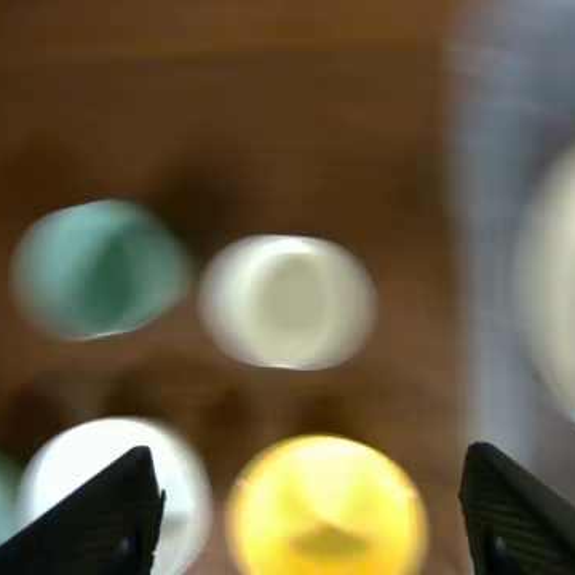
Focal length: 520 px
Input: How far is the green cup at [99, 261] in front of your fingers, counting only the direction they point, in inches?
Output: 9.9 inches
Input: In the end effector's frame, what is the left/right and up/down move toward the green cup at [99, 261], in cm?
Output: left: 14.7 centimetres; down: 6.5 centimetres
